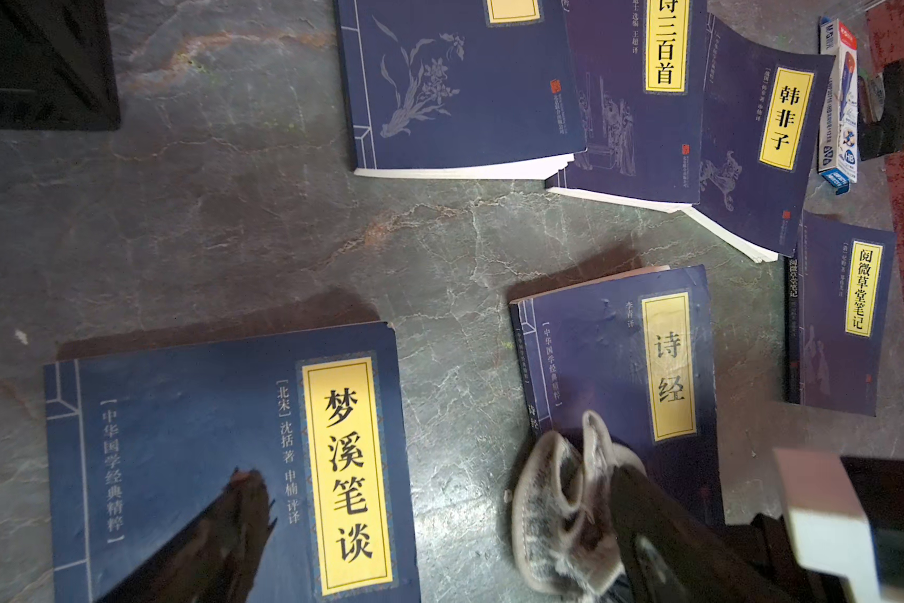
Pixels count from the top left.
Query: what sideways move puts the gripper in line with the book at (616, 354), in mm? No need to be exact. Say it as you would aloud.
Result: right one hundred twenty-one millimetres
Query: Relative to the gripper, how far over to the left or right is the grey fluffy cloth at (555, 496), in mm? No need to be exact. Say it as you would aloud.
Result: right sixty-four millimetres
